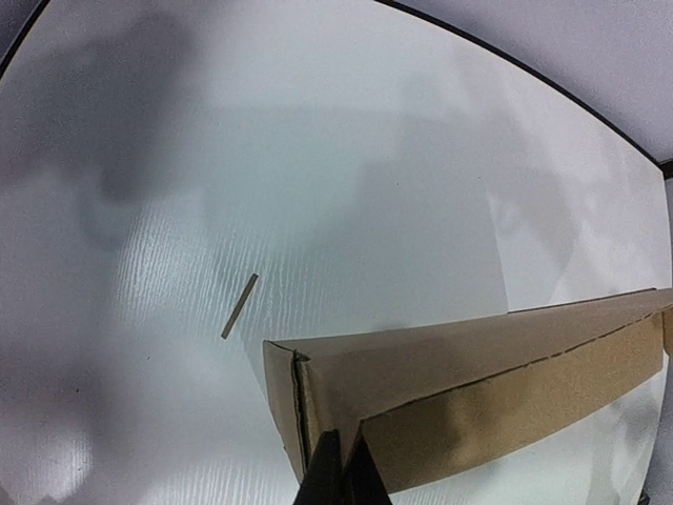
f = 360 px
camera range to the surface at (172, 196) = 29.0 centimeters
depth of the surface at (186, 342) = 27.8 centimeters
the surface at (431, 103) distance to camera = 37.2 centimeters
camera depth of the surface at (341, 207) = 32.7 centimeters
nearer the camera, the surface at (617, 276) or the surface at (550, 445) = the surface at (550, 445)
